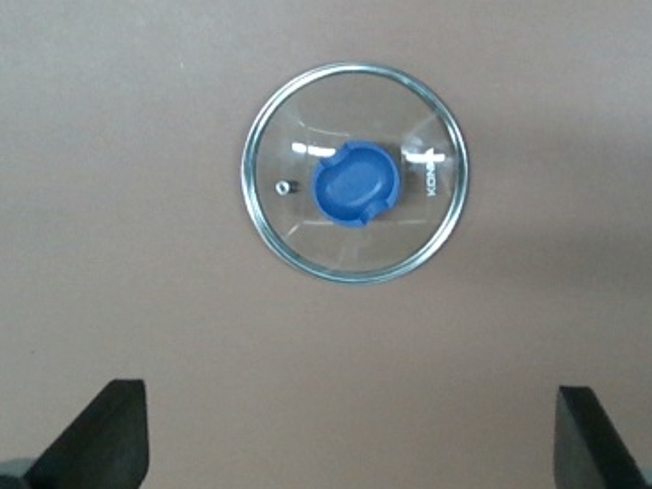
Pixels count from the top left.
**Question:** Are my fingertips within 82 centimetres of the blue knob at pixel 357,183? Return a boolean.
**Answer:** True

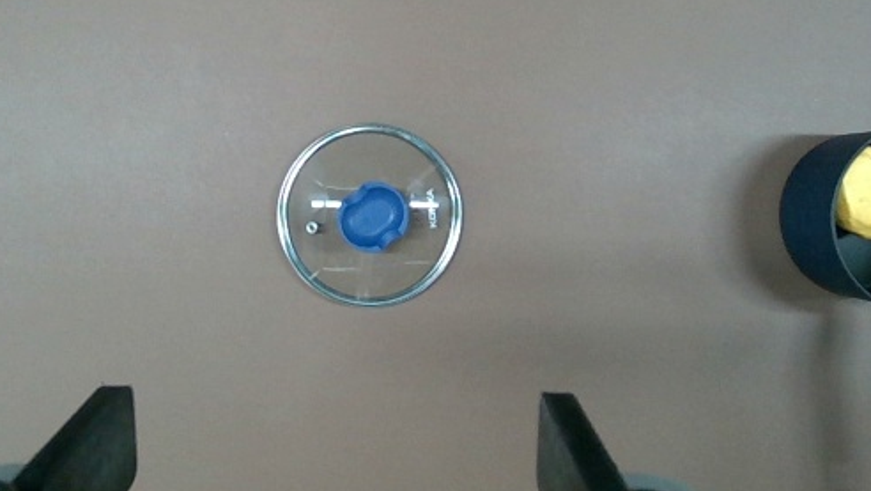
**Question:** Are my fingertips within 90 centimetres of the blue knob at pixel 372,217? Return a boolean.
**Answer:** True

